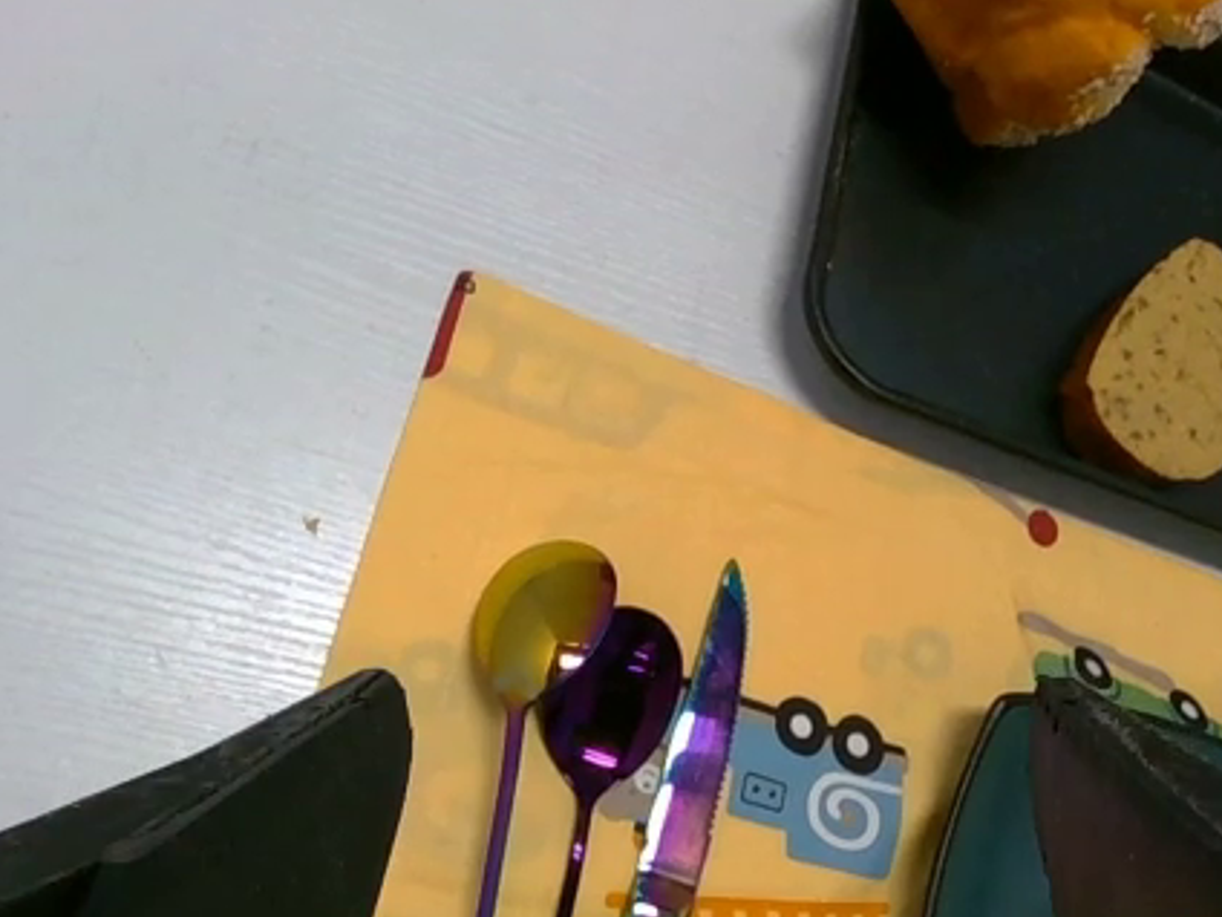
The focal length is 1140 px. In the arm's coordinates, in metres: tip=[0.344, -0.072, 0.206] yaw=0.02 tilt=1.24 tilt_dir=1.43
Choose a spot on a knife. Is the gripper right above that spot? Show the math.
Knife: pixel (664, 892)
Going straight down, the gripper lands at: (441, 827)
Gap right in the picture ≈ 0.066 m
Gap up in the picture ≈ -0.016 m
Picture right, in the arm's axes = (cos(yaw), sin(yaw)) = (cos(0.02), sin(0.02)) = (1.000, 0.020)
Picture up, in the arm's axes = (-sin(yaw), cos(yaw)) = (-0.020, 1.000)
Move = gap right · picture right + gap up · picture up = 0.066 · (1.000, 0.020) + (-0.016) · (-0.020, 1.000) = (0.066, -0.015) m
New position = tip + move = (0.344, -0.072) + (0.066, -0.015) = (0.410, -0.087) m
Distance to move = √(0.066² + (-0.015)²) = 0.068 m
Lined up (within 0.02 m)? 0.068 ≥ 0.02, so no
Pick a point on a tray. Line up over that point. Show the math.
Tray: pixel (964, 260)
Going straight down, the gripper lands at: (441, 827)
Gap right in the picture ≈ 0.175 m
Gap up in the picture ≈ 0.222 m
Picture right, in the arm's axes = (cos(yaw), sin(yaw)) = (cos(0.02), sin(0.02)) = (1.000, 0.020)
Picture up, in the arm's axes = (-sin(yaw), cos(yaw)) = (-0.020, 1.000)
Move = gap right · picture right + gap up · picture up = 0.175 · (1.000, 0.020) + 0.222 · (-0.020, 1.000) = (0.171, 0.226) m
New position = tip + move = (0.344, -0.072) + (0.171, 0.226) = (0.515, 0.154) m
Distance to move = √(0.171² + 0.226²) = 0.283 m
Lined up before the move (within 0.02 m)? 0.283 ≥ 0.02, so no
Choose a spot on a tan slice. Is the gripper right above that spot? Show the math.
Tan slice: pixel (1174, 382)
Going straight down, the gripper lands at: (441, 827)
Gap right in the picture ≈ 0.258 m
Gap up in the picture ≈ 0.179 m
Picture right, in the arm's axes = (cos(yaw), sin(yaw)) = (cos(0.02), sin(0.02)) = (1.000, 0.020)
Picture up, in the arm's axes = (-sin(yaw), cos(yaw)) = (-0.020, 1.000)
Move = gap right · picture right + gap up · picture up = 0.258 · (1.000, 0.020) + 0.179 · (-0.020, 1.000) = (0.254, 0.184) m
New position = tip + move = (0.344, -0.072) + (0.254, 0.184) = (0.598, 0.112) m
Distance to move = √(0.254² + 0.184²) = 0.314 m
Lined up (within 0.02 m)? 0.314 ≥ 0.02, so no
